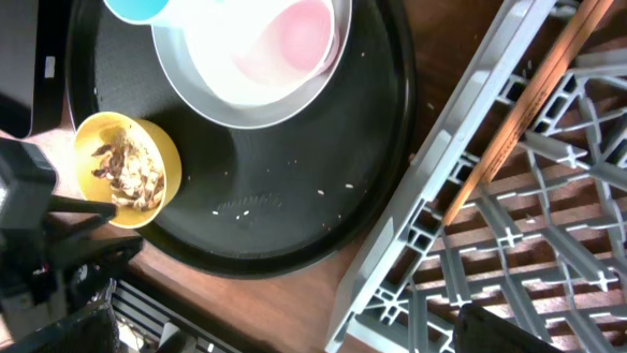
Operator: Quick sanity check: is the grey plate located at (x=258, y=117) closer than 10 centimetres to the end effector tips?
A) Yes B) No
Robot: B) No
